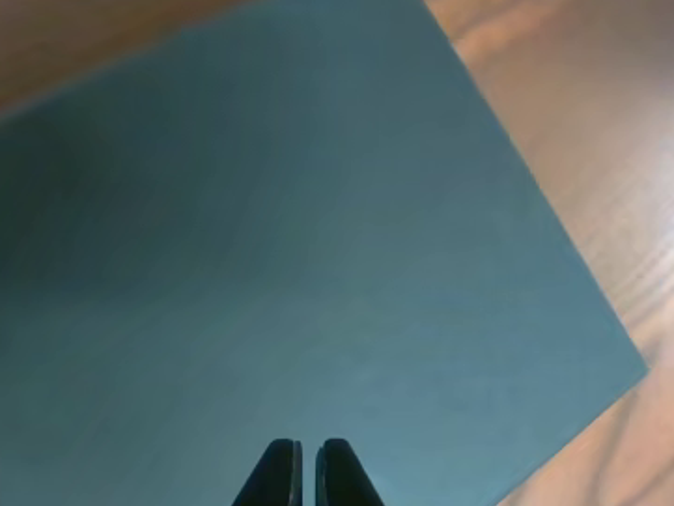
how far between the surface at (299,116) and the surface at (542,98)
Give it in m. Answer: about 0.191 metres
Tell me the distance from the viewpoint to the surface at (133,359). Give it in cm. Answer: about 17.3 centimetres
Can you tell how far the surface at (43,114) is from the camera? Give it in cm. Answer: about 17.1 centimetres
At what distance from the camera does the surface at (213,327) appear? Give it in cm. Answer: about 18.1 centimetres
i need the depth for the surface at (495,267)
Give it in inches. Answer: about 8.4 inches
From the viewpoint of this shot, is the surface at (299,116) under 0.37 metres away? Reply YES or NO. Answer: YES
